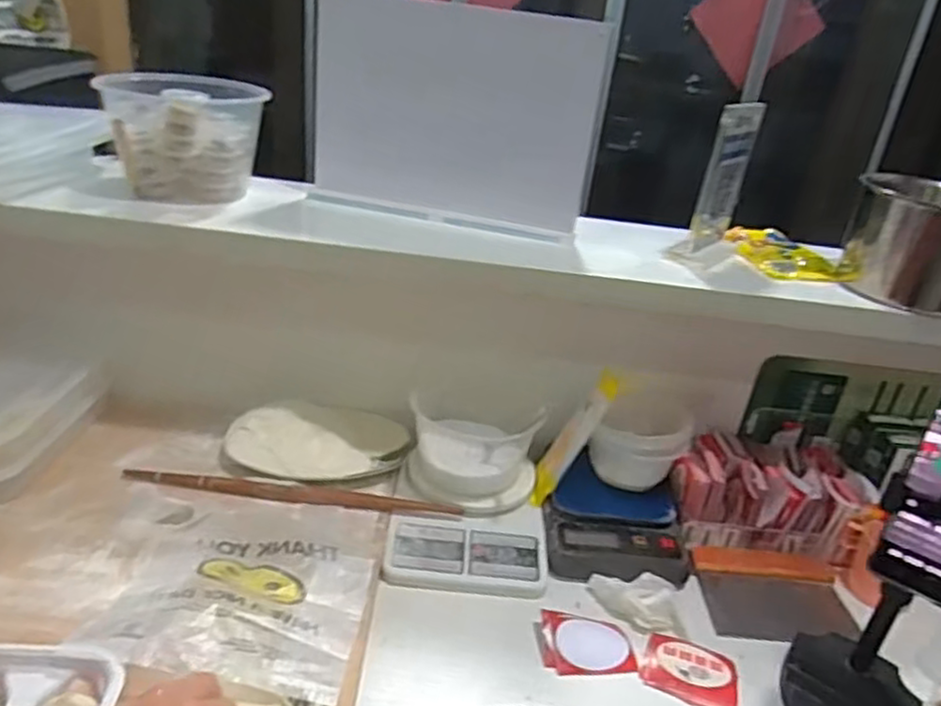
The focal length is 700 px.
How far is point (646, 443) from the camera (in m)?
0.769
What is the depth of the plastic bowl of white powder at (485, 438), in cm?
77.2
